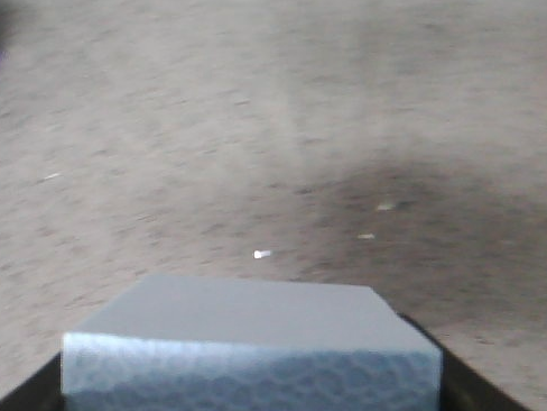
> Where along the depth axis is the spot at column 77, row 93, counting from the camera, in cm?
27 centimeters
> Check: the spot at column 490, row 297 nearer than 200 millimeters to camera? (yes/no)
no
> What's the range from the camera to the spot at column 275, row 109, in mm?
261 millimeters
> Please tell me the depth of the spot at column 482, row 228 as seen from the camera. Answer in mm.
248 millimeters
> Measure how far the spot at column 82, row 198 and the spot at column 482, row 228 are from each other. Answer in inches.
7 inches
